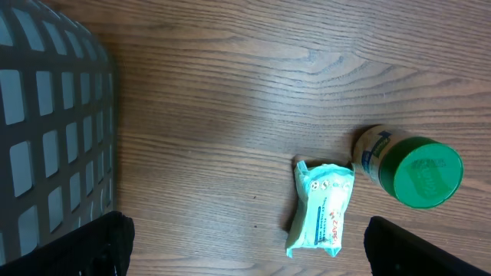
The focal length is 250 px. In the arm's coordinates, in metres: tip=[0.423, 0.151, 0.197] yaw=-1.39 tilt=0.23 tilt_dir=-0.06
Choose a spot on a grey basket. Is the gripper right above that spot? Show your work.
Grey basket: pixel (57, 65)
Going straight down, the gripper lands at: (236, 127)
Gap right in the image ≈ -0.108 m
Gap up in the image ≈ 0.062 m
Image right, in the arm's axes = (cos(yaw), sin(yaw)) = (cos(-1.39), sin(-1.39)) = (0.180, -0.984)
Image up, in the arm's axes = (-sin(yaw), cos(yaw)) = (0.984, 0.180)
Move = gap right × image right + gap up × image up = -0.108 × (0.180, -0.984) + 0.062 × (0.984, 0.180) = (0.042, 0.117) m
New position = tip + move = (0.423, 0.151) + (0.042, 0.117) = (0.465, 0.268) m
Length of the move = √(0.042² + 0.117²) = 0.124 m
Lined up (within 0.02 m)? 0.124 ≥ 0.02, so no
